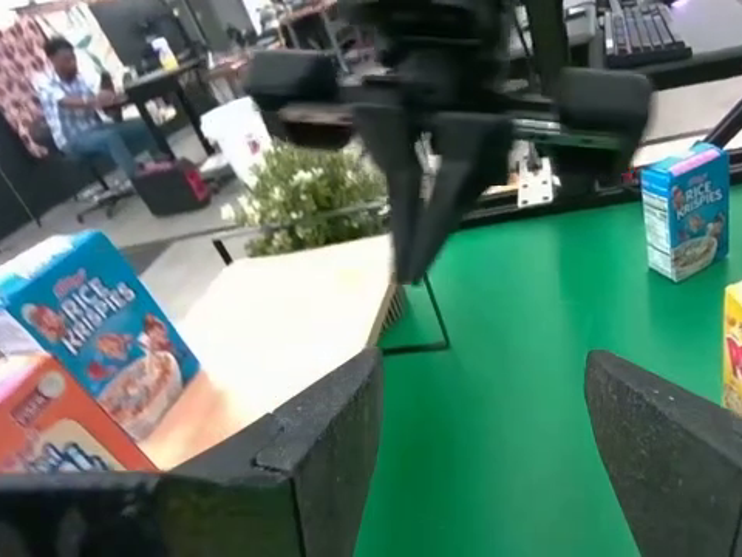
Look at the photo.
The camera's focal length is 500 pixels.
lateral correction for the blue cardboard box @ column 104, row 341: left
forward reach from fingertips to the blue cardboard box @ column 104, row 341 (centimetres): 18
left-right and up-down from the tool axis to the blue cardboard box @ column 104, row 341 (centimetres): left by 22; down by 8
